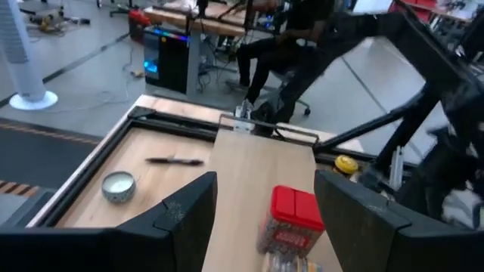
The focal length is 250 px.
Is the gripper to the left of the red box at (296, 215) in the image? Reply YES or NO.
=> YES.
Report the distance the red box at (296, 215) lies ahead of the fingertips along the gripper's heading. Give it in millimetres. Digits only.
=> 121
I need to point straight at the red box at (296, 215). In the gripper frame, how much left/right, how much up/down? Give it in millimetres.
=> right 46, down 112
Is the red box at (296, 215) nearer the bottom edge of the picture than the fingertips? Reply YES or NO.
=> YES.
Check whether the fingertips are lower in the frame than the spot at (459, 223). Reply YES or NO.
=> NO.
